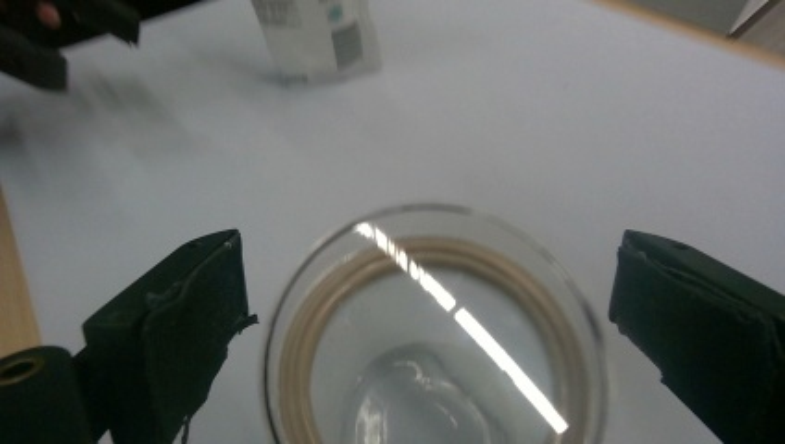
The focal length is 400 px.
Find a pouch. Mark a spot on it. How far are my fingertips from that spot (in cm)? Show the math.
Where the fingertips would meet: at (423, 245), depth: about 11.2 cm
Pouch: at (317, 30), depth: about 29.3 cm
Ahead = object depth - fingertip depth = 29.3 - 11.2 = 18.1 cm
Right of the fingertips: about -6.3 cm
Down from the fingertips: about -14.6 cm
Distance = sqrt(ahead^2 + right^2 + down^2) = sqrt(18.1^2 + (-6.3)^2 + (-14.6)^2) = 24.1 cm
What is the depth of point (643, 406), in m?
0.174
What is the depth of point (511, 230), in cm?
23.3
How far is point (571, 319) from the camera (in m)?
0.199
